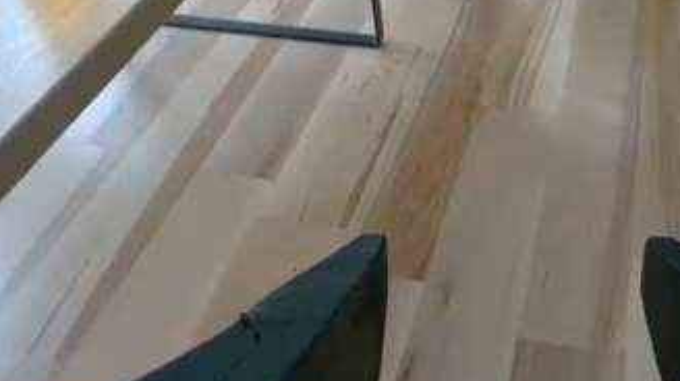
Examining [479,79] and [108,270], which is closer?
[108,270]

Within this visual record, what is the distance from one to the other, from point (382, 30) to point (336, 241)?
169 millimetres

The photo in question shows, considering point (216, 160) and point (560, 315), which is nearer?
point (560, 315)

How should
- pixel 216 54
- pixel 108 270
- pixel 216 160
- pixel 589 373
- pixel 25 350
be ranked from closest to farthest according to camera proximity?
pixel 589 373 → pixel 25 350 → pixel 108 270 → pixel 216 160 → pixel 216 54

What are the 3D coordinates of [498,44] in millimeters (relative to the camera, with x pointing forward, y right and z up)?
(402, 98, 90)

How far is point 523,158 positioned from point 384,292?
0.830 feet

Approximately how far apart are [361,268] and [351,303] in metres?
0.011

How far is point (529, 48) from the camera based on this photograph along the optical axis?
0.396 metres

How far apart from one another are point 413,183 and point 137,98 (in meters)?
0.181

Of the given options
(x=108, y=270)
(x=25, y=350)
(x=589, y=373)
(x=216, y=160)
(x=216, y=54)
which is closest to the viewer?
(x=589, y=373)

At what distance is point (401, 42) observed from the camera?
419mm

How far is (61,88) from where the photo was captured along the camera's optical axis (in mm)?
185

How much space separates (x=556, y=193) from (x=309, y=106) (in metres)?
0.151

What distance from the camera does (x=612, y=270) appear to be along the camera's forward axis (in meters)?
0.283

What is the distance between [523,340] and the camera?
0.269 meters

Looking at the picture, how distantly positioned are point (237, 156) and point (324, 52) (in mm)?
96

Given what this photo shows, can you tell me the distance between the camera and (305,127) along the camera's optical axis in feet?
1.243

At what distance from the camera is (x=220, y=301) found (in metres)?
0.311

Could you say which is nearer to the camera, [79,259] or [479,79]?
[79,259]

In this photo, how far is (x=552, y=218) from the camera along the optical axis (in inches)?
12.08

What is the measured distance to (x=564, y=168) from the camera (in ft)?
1.071

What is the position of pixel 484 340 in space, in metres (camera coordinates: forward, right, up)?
(0.273, 0.059, -0.062)

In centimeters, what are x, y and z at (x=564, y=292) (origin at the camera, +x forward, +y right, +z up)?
(28.0, 9.7, -4.5)
